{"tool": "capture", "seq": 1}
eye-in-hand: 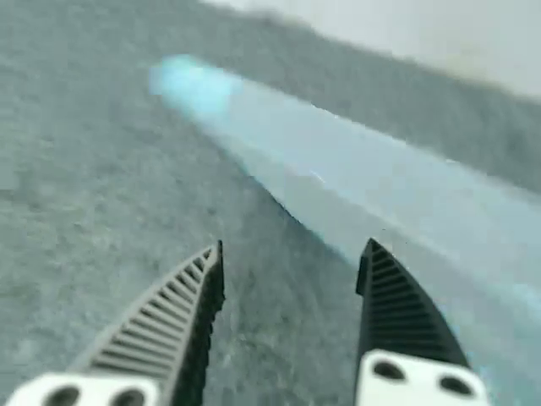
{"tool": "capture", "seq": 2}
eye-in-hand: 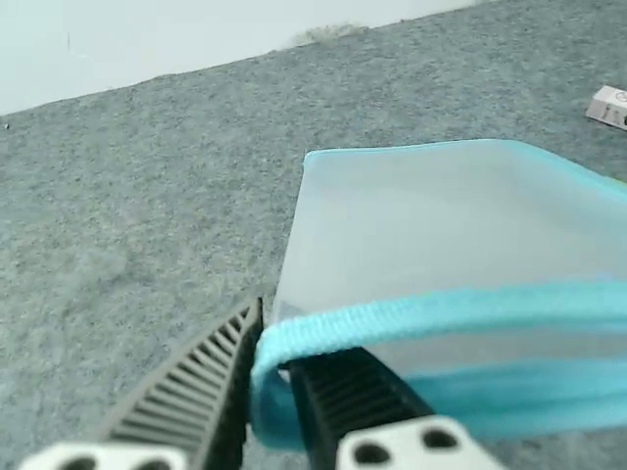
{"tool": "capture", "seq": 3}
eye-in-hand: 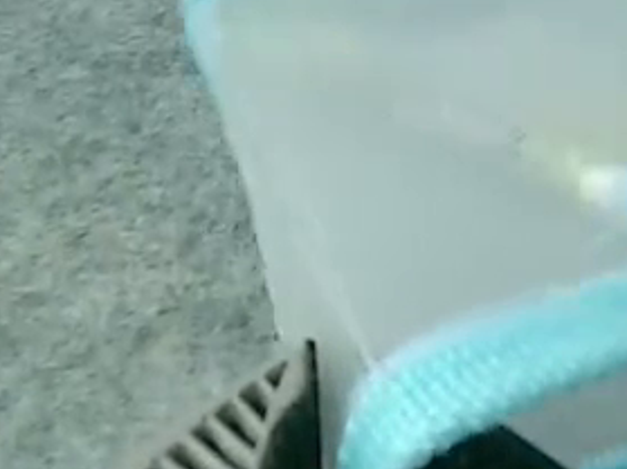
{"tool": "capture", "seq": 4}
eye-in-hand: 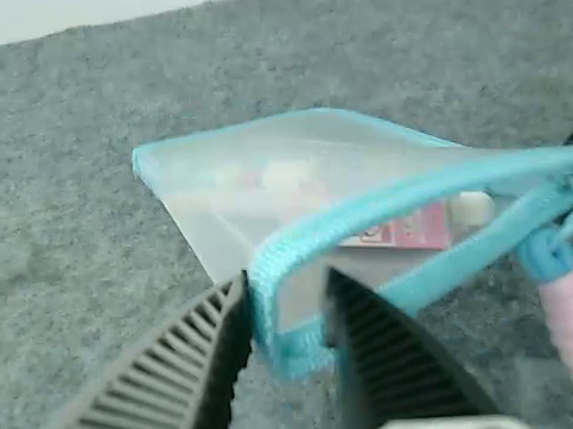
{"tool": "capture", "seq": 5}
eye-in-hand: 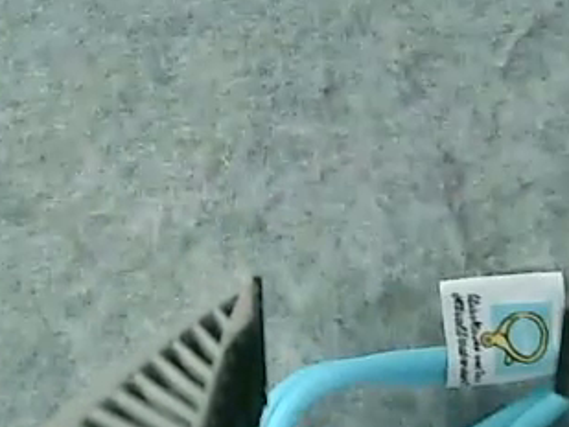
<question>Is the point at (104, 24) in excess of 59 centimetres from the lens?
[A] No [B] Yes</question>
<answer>[A]</answer>
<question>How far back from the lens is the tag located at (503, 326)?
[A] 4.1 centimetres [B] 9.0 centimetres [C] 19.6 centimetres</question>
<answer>[C]</answer>
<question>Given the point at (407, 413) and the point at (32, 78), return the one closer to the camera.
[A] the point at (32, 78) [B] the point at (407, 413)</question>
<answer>[B]</answer>
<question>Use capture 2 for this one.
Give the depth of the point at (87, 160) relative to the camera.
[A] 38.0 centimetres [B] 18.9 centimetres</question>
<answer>[A]</answer>
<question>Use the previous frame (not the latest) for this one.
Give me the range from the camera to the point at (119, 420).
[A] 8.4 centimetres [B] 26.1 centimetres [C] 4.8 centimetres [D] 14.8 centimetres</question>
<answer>[A]</answer>
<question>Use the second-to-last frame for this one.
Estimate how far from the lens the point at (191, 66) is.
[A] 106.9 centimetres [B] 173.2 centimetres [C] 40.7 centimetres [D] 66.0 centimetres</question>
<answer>[C]</answer>
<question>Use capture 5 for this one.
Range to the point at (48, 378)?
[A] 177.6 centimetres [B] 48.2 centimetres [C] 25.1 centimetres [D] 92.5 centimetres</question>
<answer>[C]</answer>
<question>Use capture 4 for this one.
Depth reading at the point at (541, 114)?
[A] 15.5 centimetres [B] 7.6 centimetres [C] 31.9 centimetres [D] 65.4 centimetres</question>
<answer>[C]</answer>
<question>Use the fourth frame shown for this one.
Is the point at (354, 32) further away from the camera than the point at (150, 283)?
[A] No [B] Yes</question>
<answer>[B]</answer>
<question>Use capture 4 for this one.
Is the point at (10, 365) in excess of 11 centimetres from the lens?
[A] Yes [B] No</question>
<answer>[A]</answer>
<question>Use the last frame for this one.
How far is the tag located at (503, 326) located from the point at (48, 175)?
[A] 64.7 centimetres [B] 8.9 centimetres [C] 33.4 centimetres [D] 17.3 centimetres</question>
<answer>[D]</answer>
